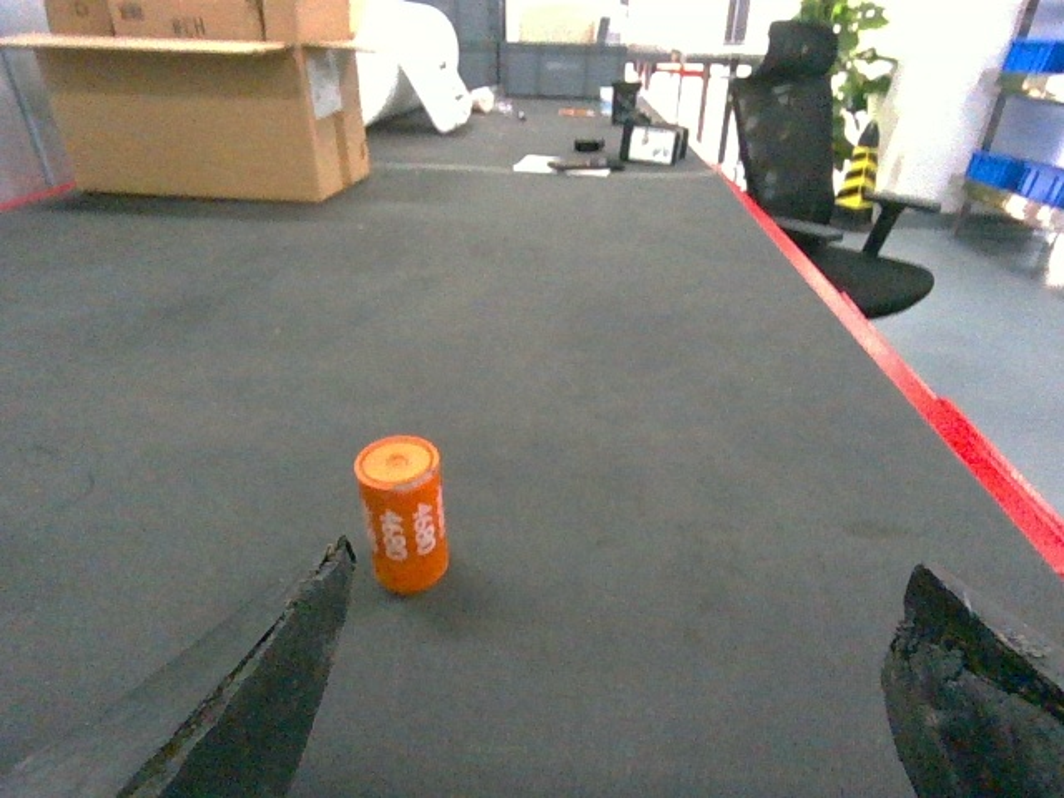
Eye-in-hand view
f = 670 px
farther from lens, the orange cap or the red border strip:
red border strip
the orange cap size along longest axis (centimeters):
9.2
the orange cap width, estimated (centimeters):
4.2
